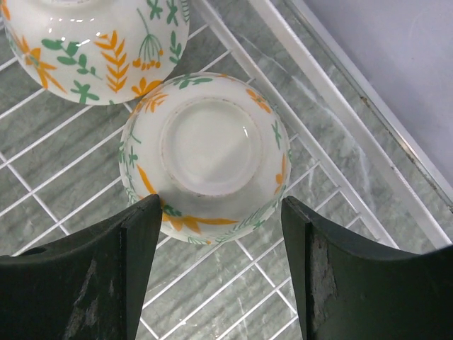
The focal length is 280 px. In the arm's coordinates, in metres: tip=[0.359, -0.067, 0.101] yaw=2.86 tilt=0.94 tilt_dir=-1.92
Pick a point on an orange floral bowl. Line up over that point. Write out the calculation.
Orange floral bowl: at (205, 144)
Spot straight below the gripper: (226, 199)
Gap right in the image: about -0.012 m
Gap up in the image: about 0.028 m
Image right, in the arm's axes = (cos(yaw), sin(yaw)) = (cos(2.86), sin(2.86)) = (-0.961, 0.278)
Image up, in the arm's axes = (-sin(yaw), cos(yaw)) = (-0.278, -0.961)
Move = gap right * image right + gap up * image up = -0.012 * (-0.961, 0.278) + 0.028 * (-0.278, -0.961) = (0.004, -0.030) m
New position = tip + move = (0.359, -0.067) + (0.004, -0.030) = (0.363, -0.097) m
Distance to move = sqrt(0.004^2 + (-0.030)^2) = 0.030 m
Lined up before the move (within 0.02 m)? 0.030 >= 0.02, so no
